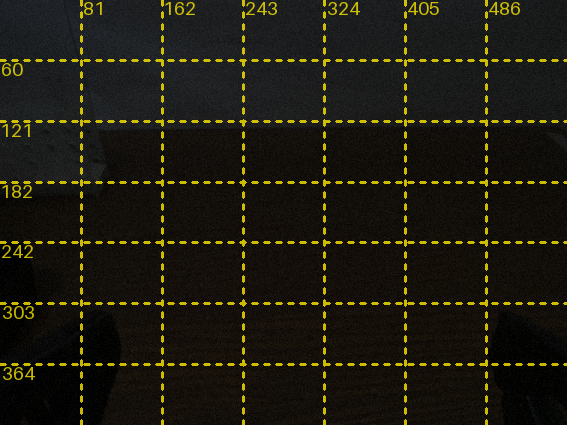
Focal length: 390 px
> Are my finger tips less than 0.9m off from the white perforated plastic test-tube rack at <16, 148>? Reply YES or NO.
YES
